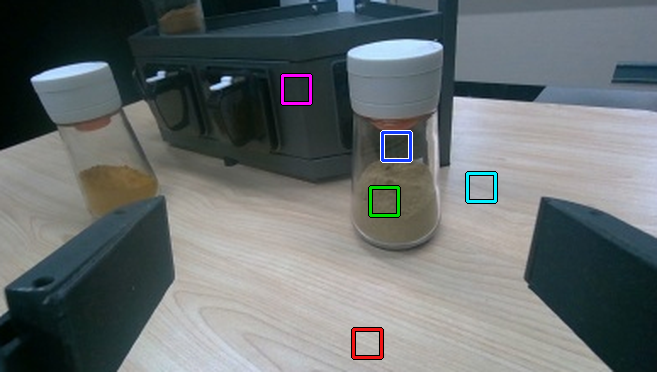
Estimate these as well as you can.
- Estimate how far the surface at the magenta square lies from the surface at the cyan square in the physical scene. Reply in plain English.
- A string stretched from the surface at the cyan square to the surface at the magenta square would measure 0.200 metres.
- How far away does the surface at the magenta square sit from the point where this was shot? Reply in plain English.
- From the lens, the surface at the magenta square is about 0.336 metres away.
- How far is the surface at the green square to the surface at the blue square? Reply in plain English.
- The straight-line distance between the surface at the green square and the surface at the blue square is 0.042 metres.
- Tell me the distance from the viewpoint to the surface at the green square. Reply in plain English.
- The camera is separated from the surface at the green square by 0.269 metres.
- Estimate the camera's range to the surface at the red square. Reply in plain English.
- The range from the camera to the surface at the red square is 0.220 metres.
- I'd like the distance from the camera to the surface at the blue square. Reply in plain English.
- The range from the camera to the surface at the blue square is 0.251 metres.
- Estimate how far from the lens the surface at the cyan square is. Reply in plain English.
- Measured from the camera, the surface at the cyan square is 0.362 metres away.
